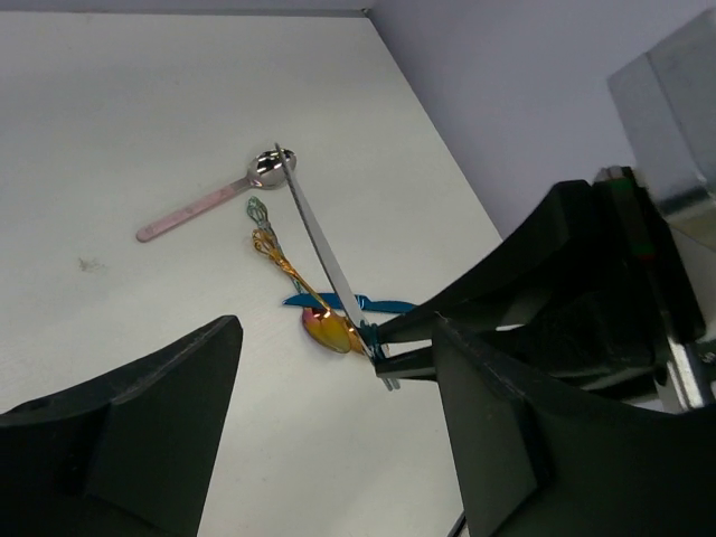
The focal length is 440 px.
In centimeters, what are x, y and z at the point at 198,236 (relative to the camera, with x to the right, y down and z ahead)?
(-15.7, -3.9, 44.2)

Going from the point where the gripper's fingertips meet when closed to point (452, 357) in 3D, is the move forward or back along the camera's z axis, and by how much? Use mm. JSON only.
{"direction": "back", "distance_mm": 21}

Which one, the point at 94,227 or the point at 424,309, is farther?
the point at 94,227

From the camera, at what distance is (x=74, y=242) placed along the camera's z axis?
0.372 m

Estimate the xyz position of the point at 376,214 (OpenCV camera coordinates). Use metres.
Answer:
(0.032, -0.086, 0.613)

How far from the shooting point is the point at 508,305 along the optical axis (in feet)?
0.591

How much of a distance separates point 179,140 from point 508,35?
21.32 inches

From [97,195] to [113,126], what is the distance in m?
0.080

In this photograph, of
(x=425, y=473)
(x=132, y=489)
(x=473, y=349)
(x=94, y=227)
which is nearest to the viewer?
(x=132, y=489)

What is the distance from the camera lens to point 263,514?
0.388m

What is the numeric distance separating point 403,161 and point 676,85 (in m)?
0.621

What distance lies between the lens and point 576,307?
0.134 metres

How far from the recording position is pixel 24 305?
0.336m

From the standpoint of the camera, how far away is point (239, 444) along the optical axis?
0.397 metres

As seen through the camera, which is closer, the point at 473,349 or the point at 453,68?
the point at 473,349

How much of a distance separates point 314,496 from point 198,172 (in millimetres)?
352

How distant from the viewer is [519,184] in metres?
0.773

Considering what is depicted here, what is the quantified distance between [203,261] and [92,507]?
387 millimetres

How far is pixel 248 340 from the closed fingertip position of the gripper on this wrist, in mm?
308

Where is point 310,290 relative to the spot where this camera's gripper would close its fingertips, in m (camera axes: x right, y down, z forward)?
(-0.043, 0.000, 0.345)

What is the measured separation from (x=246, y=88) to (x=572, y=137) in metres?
0.505

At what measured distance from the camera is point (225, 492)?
1.232ft

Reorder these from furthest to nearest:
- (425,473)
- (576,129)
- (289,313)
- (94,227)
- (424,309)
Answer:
(576,129), (425,473), (289,313), (94,227), (424,309)

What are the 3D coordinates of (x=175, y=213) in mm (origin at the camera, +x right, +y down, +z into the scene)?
(-176, -62, 431)

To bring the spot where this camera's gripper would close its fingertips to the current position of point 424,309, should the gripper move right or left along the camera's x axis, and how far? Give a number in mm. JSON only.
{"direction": "right", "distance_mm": 37}

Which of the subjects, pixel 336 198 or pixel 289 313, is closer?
pixel 289 313

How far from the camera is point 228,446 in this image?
391 mm
